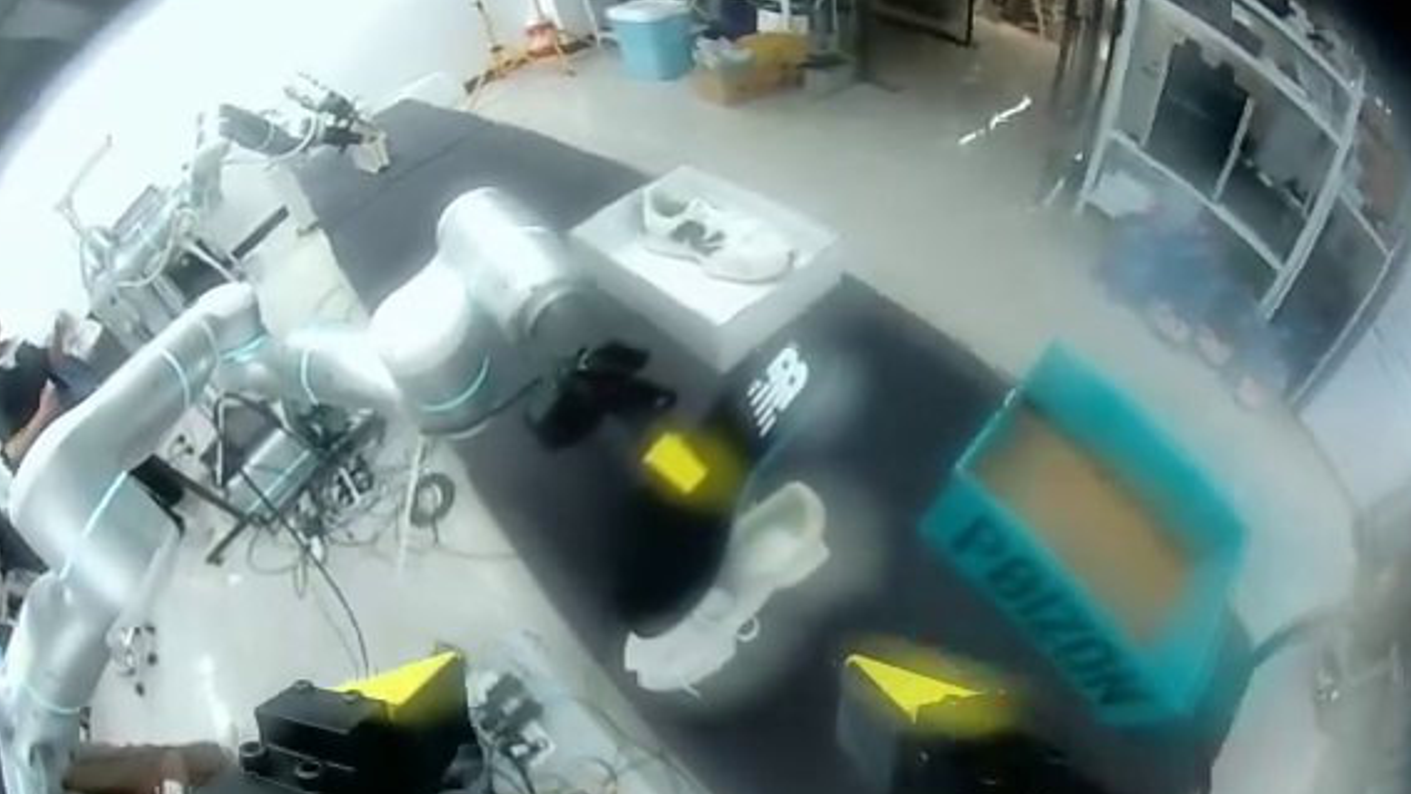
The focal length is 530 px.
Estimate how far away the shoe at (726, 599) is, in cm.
57.4
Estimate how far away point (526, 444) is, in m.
0.775
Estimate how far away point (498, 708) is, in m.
1.185
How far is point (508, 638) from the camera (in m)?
1.311
